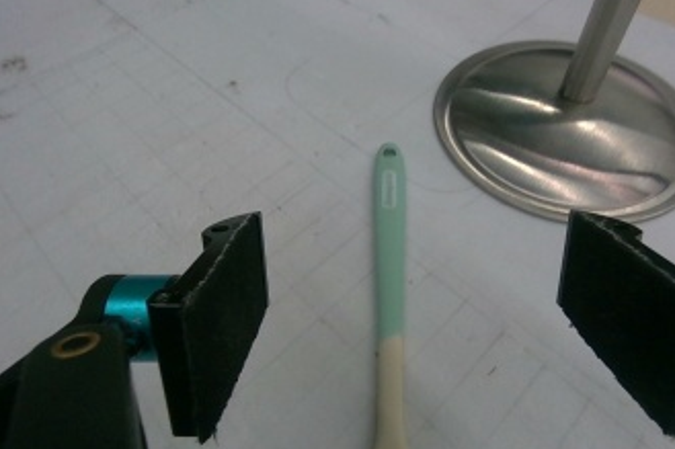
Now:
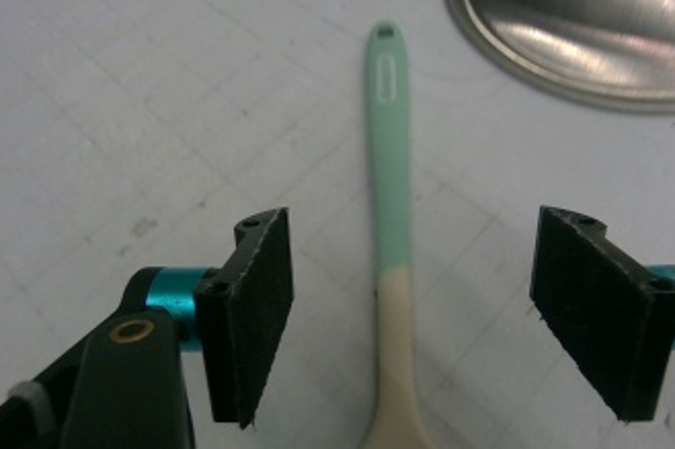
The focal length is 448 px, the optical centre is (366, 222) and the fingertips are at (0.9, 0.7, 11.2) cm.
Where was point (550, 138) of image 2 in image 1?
[512, 240]
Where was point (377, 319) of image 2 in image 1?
[377, 373]
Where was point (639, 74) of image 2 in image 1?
[580, 194]
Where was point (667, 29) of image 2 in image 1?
[600, 159]
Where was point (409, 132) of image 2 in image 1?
[405, 231]
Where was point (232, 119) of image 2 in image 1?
[269, 213]
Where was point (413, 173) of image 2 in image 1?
[407, 263]
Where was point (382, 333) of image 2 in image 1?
[381, 384]
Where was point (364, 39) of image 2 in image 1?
[372, 155]
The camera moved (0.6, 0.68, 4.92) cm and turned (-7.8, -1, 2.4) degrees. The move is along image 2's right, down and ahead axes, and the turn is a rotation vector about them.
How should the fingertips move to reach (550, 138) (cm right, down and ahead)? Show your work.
Match in image 1: (512, 240)
Lens distortion: small
With the camera's turn undone = (512, 240) rotated by (7.8, 1, -2.4) degrees = (521, 172)
Disparity in y = 172 - 138 = 34 px
Pixels from centre = 172 - 222 = -50 px
Depth = (focal length * move down - pixels from centre * move ahead) / disparity = (448 * 0.68 - (-50) * 4.92) / 34 = (304.64 - (-246)) / 34 = 550.64 / 34 = 16.2 cm
Right of the camera = (x - centre x) * depth / focal length = (550 - 366) * 16.2 / 448 = 6.7 cm
Down from the camera = (y - centre y) * depth / focal length = (138 - 222) * 16.2 / 448 = -3.0 cm
From the fingertips = (right, down, depth) - fingertips = (6.7, -3.0, 16.2) - (0.9, 0.7, 11.2) = (5.8, -3.7, 5.0) cm
If I closed now, would that point be between the fingertips? no
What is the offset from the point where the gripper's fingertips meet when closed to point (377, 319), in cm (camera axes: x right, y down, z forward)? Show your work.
Match in image 1: (377, 373)
Lens distortion: small
With the camera's turn undone = (377, 373) rotated by (7.8, 1, -2.4) degrees = (389, 307)
Disparity in x = 389 - 377 = 12 px
Pixels from centre = 389 - 366 = 23 px
Depth = (focal length * move right - pixels from centre * move ahead) / disparity = (448 * 0.6 - 23 * 4.92) / 12 = (268.8 - 113.16) / 12 = 155.64 / 12 = 13.0 cm
Right of the camera = (x - centre x) * depth / focal length = (377 - 366) * 13.0 / 448 = 0.3 cm
Down from the camera = (y - centre y) * depth / focal length = (319 - 222) * 13.0 / 448 = 2.8 cm
From the fingertips = (right, down, depth) - fingertips = (0.3, 2.8, 13.0) - (0.9, 0.7, 11.2) = (-0.6, 2.1, 1.8) cm
If I closed now, would that point be between the fingertips? no
